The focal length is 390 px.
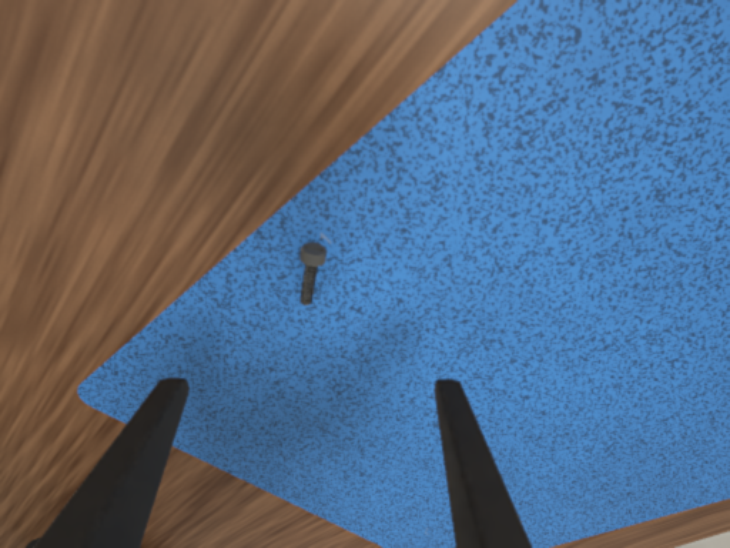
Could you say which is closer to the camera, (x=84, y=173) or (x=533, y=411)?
(x=84, y=173)

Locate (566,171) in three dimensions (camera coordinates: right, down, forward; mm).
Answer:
(54, -27, 103)

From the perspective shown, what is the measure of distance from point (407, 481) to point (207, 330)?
0.133m

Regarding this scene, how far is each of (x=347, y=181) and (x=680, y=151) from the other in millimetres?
87

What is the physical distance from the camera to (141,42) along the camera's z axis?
8.6 cm

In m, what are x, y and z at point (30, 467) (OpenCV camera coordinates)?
(-0.168, 0.097, 0.193)

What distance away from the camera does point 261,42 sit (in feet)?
0.281

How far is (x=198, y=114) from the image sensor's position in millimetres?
95

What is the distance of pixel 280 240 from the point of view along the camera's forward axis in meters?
0.115

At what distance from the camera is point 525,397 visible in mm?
159

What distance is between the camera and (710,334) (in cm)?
13.8

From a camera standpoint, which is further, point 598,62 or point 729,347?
point 729,347

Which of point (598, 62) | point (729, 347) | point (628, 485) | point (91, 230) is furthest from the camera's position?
point (628, 485)

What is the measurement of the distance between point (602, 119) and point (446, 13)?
4.6 cm

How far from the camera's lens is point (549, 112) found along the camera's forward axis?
3.70 inches

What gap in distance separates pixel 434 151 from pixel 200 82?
5.9 cm

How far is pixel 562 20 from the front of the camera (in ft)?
0.273

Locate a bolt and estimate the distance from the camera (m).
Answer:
(311, 260), 0.110 m
